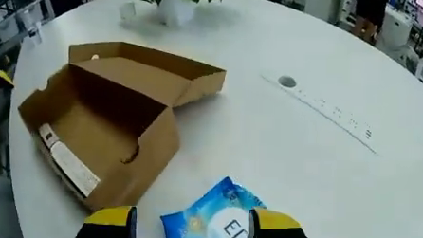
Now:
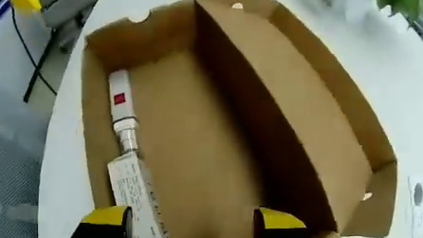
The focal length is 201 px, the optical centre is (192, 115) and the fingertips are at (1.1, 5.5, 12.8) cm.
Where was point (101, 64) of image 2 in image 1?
[30, 125]
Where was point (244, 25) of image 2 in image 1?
[103, 65]
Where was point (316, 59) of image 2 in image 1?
[153, 61]
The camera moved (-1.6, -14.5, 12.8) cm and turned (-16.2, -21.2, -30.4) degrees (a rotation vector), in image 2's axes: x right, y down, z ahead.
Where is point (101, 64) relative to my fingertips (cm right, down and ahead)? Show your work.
Same point in image 1: (30, 125)
Lens distortion: too large to triangulate
Estimated depth ≈ 25.2 cm
Right of the camera ≈ -12.6 cm
Down from the camera ≈ -7.2 cm
Offset = (right, down, depth) - fingertips = (-12.6, -7.2, 25.2) - (1.1, 5.5, 12.8) = (-13.7, -12.7, 12.4) cm
If I closed now, would that point be between the fingertips? no
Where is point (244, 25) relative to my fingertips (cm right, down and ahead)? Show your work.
Same point in image 1: (103, 65)
Lens distortion: too large to triangulate
Estimated depth ≈ 23.0 cm
Right of the camera ≈ 6.6 cm
Down from the camera ≈ -11.5 cm
Offset = (right, down, depth) - fingertips = (6.6, -11.5, 23.0) - (1.1, 5.5, 12.8) = (5.5, -17.0, 10.2) cm
If I closed now, would that point be between the fingertips? no
